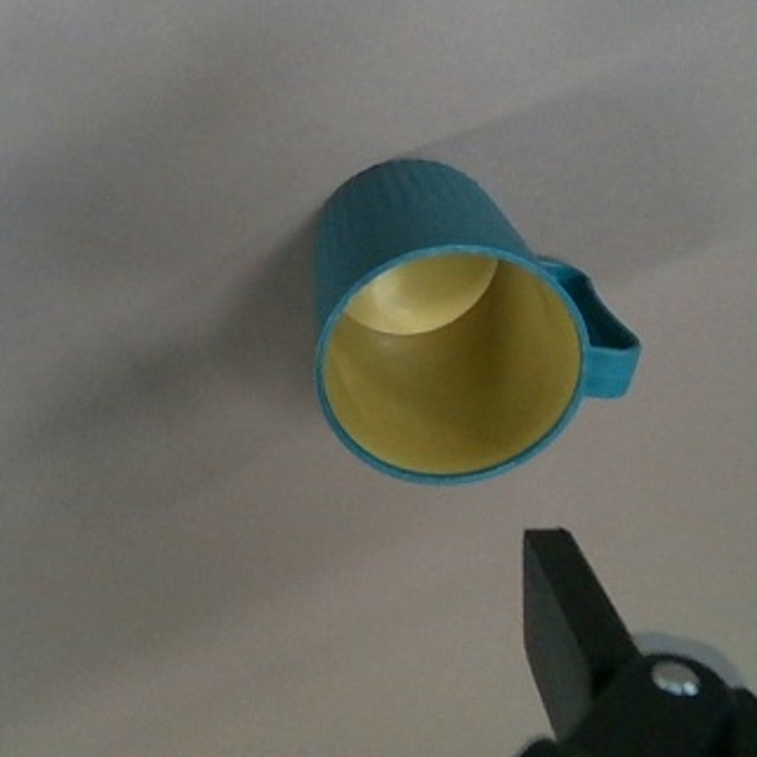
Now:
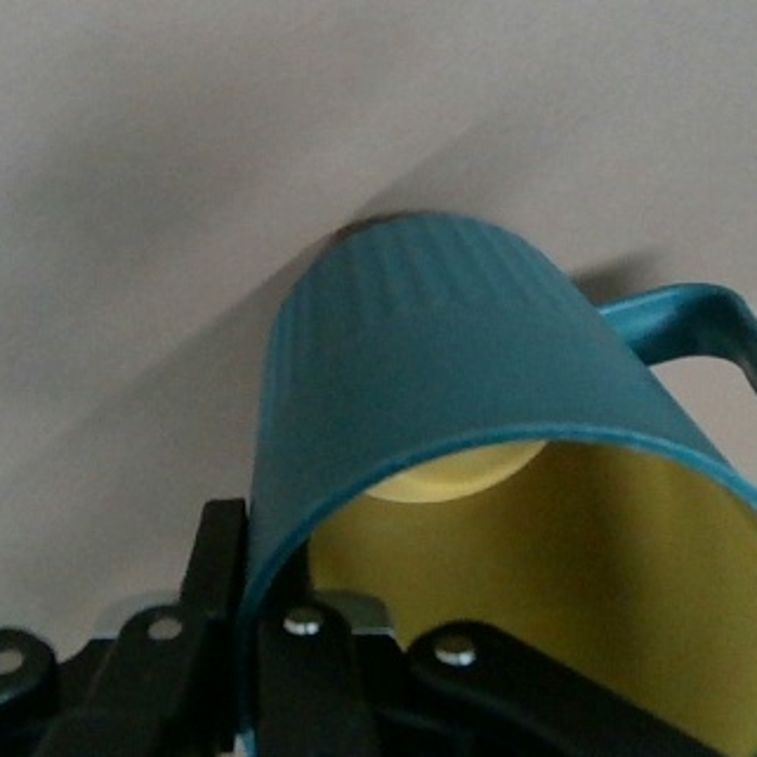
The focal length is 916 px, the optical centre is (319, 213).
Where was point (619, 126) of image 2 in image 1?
[546, 116]
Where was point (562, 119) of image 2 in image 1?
[512, 105]
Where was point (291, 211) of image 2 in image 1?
[339, 132]
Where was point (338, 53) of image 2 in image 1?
[385, 41]
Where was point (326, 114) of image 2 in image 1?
[371, 76]
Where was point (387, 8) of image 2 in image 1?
[419, 19]
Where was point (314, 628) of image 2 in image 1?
on the gripper
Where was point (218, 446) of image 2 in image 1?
[263, 279]
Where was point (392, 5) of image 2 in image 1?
[422, 18]
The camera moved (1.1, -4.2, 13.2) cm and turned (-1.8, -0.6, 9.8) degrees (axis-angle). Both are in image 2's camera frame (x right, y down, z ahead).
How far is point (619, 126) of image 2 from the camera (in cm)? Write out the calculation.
Same point in image 1: (546, 116)
Lens distortion: small
Corrected for the turn = (546, 116) rotated by (1.8, 0.6, -9.8) degrees = (535, 48)
Disparity in x = 535 - 619 = -84 px
Pixels from centre = 535 - 319 = 216 px
Depth = (focal length * move right - pixels from centre * move ahead) / disparity = (916 * 1.1 - 216 * 13.2) / (-84) = (1007.6 - 2851.2) / (-84) = -1843.6 / (-84) = 21.9 cm
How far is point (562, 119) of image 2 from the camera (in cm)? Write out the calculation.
Same point in image 1: (512, 105)
Lens distortion: small
Corrected for the turn = (512, 105) rotated by (1.8, 0.6, -9.8) degrees = (499, 43)
Disparity in y = 43 - 119 = -76 px
Pixels from centre = 43 - 213 = -170 px
Depth = (focal length * move down - pixels from centre * move ahead) / disparity = (916 * (-4.2) - (-170) * 13.2) / (-76) = (-3847.2 - (-2244)) / (-76) = -1603.2 / (-76) = 21.1 cm
